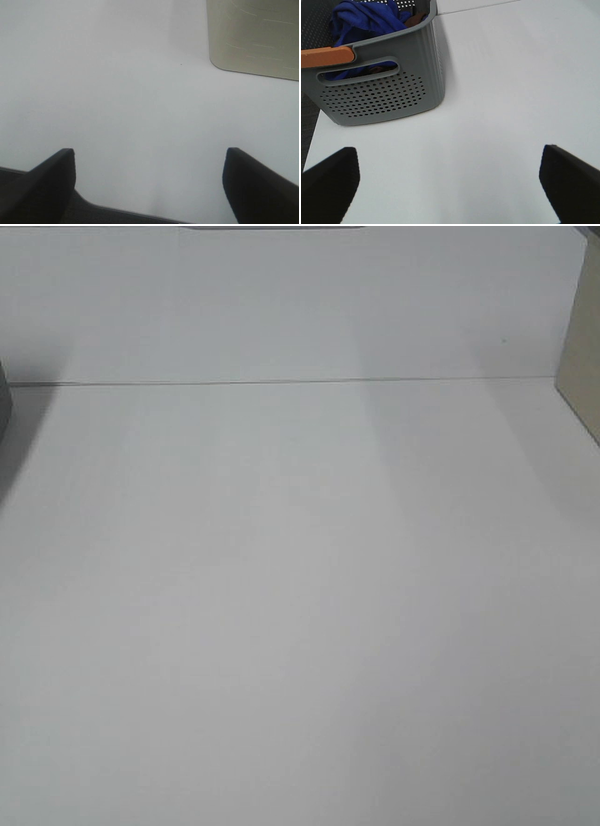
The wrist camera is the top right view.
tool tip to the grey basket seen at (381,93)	29.5 centimetres
